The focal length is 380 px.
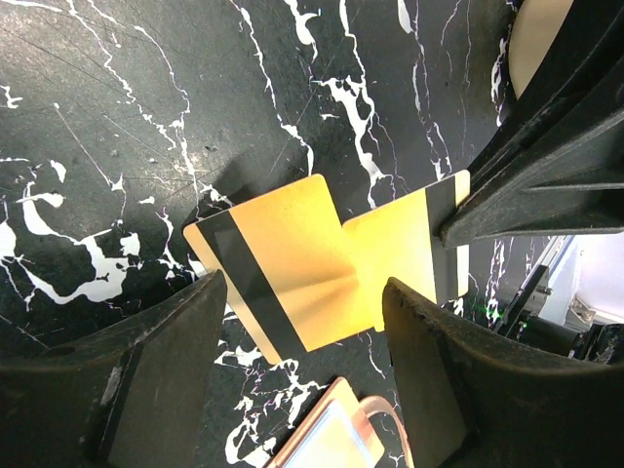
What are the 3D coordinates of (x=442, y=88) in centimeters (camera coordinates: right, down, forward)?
(8.3, -9.0, 22.9)

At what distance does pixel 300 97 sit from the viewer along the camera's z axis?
0.158 meters

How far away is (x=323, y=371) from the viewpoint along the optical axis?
0.214 metres

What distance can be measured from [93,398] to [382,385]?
23.7 centimetres

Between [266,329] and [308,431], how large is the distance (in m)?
0.080

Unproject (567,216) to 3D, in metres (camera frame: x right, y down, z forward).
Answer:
(0.113, -0.008, 0.162)

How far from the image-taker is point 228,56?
13.2cm

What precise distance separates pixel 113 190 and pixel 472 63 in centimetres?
23.5

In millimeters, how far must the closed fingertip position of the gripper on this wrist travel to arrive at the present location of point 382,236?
39

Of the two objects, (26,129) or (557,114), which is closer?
(26,129)

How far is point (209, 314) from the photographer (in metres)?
0.130

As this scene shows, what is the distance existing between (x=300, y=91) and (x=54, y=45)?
0.087 meters

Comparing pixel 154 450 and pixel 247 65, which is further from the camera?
pixel 247 65

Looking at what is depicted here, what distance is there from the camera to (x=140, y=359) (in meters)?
0.078

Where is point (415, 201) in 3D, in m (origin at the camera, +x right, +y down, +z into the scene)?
(0.043, -0.014, 0.149)

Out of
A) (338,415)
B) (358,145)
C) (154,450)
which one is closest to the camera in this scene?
(154,450)

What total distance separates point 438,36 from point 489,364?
205 millimetres

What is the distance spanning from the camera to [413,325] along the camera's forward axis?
0.346 feet

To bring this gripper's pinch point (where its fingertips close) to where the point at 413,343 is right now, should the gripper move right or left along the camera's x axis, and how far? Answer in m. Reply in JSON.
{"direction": "right", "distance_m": 0.032}

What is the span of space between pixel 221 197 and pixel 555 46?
13.9 centimetres

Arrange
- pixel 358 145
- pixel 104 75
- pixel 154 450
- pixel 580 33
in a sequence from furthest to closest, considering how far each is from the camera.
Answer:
1. pixel 358 145
2. pixel 580 33
3. pixel 104 75
4. pixel 154 450

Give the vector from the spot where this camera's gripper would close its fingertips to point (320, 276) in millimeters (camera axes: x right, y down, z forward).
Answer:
(8, -3, 4)

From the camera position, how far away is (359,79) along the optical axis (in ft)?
0.587

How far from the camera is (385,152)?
0.206 meters

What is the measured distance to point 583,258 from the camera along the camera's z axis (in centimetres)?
65.5

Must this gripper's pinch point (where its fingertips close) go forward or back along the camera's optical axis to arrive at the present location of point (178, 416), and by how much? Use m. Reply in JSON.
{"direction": "back", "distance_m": 0.048}

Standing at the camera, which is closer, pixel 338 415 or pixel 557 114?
pixel 557 114
